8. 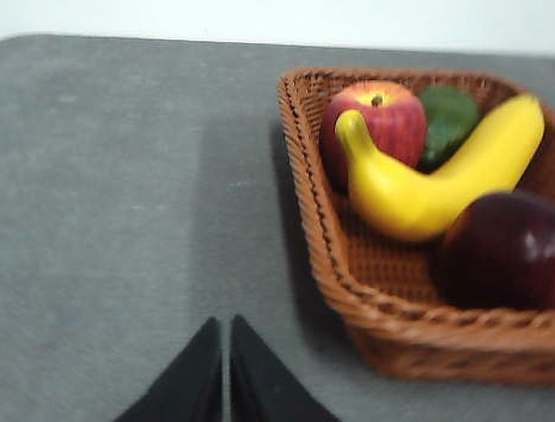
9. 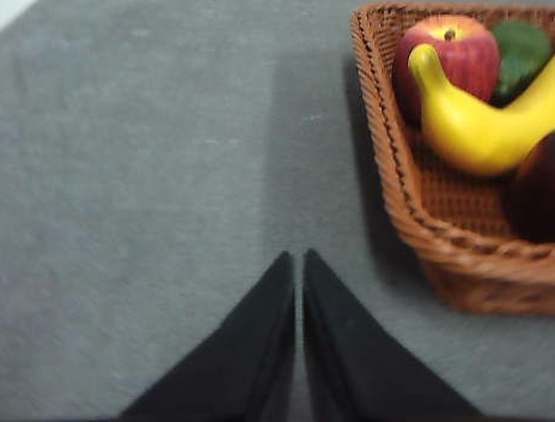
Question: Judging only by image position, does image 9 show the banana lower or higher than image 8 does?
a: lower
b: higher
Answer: b

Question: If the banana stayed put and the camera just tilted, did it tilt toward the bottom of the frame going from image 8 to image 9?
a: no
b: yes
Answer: b

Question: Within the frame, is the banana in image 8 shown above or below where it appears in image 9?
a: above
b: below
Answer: b

